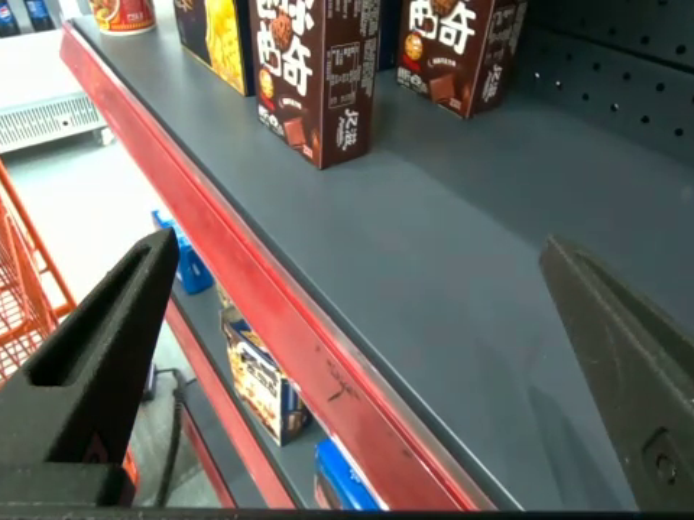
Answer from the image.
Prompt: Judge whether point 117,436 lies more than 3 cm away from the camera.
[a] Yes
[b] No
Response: a

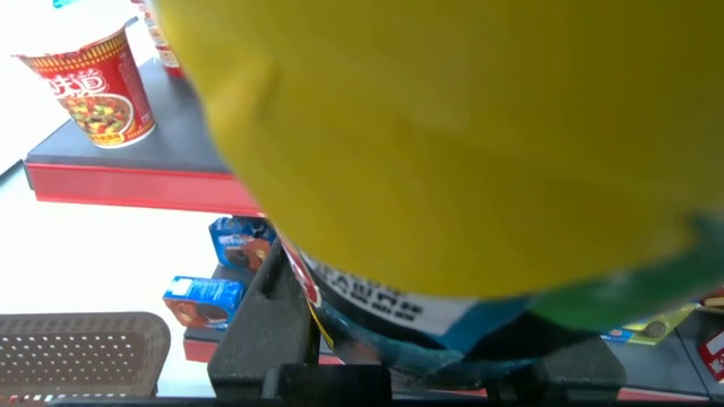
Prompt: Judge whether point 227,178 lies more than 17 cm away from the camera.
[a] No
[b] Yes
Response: b

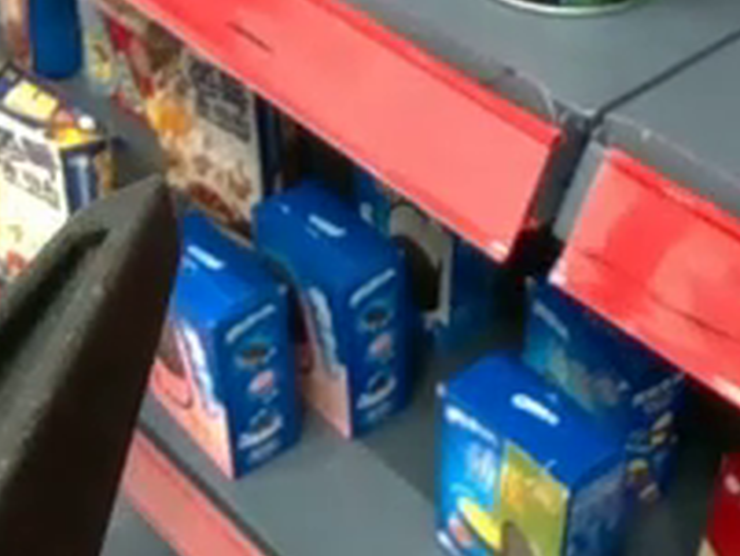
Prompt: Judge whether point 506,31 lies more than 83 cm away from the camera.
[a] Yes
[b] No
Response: b

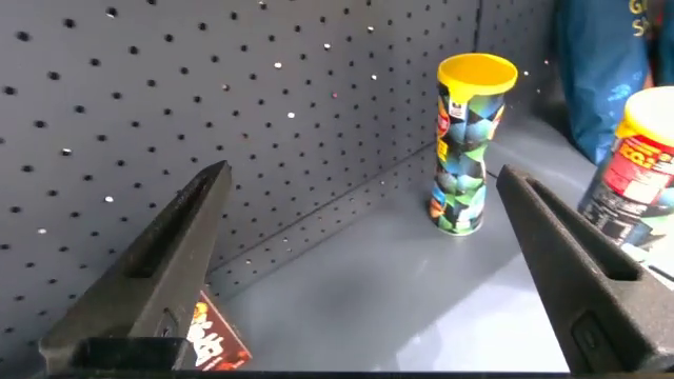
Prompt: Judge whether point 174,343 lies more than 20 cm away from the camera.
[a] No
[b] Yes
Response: a

